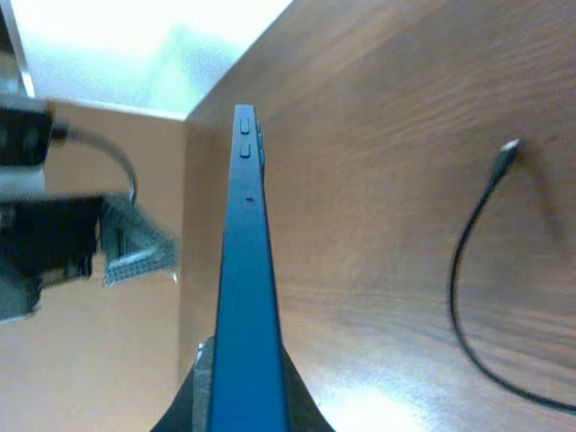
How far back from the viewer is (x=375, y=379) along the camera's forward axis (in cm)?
36.8

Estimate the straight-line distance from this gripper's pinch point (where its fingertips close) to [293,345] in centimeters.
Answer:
42.2

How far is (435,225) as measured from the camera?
0.324 m

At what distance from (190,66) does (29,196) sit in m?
0.588

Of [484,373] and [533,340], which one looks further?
[484,373]

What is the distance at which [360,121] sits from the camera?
0.411m

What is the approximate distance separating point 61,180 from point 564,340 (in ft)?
3.150

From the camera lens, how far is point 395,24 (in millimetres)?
377

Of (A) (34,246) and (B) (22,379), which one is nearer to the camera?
(A) (34,246)

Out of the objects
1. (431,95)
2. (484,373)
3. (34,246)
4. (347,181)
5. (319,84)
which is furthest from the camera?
(319,84)

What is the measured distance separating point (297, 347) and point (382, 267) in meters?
0.181

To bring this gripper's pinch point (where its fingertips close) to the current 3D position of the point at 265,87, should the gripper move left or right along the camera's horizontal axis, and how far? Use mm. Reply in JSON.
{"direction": "left", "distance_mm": 27}

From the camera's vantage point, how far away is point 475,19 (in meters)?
0.303

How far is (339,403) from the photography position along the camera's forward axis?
1.346 feet

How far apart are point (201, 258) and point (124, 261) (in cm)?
59.8

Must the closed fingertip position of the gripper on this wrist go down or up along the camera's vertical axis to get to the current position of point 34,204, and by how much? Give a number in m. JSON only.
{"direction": "up", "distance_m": 0.041}

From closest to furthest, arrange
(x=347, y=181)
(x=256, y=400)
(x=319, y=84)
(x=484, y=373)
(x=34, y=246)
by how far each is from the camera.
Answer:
(x=256, y=400) → (x=34, y=246) → (x=484, y=373) → (x=347, y=181) → (x=319, y=84)

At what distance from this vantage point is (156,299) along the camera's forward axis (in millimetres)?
935

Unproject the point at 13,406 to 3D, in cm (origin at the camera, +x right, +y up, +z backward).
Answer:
(-59.1, -41.1, -78.5)

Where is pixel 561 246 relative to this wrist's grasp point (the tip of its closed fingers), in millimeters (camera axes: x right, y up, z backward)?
(170, 16, -150)

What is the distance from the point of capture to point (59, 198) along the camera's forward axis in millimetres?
232

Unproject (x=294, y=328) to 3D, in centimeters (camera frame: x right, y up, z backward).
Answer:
(0.7, -14.2, -49.6)

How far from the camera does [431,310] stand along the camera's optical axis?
320mm

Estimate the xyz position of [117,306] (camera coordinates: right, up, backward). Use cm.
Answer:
(-40.6, -21.5, -89.1)

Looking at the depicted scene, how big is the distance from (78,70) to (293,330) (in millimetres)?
656

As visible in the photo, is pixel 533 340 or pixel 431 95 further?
pixel 431 95

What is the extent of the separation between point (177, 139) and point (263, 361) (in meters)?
1.020
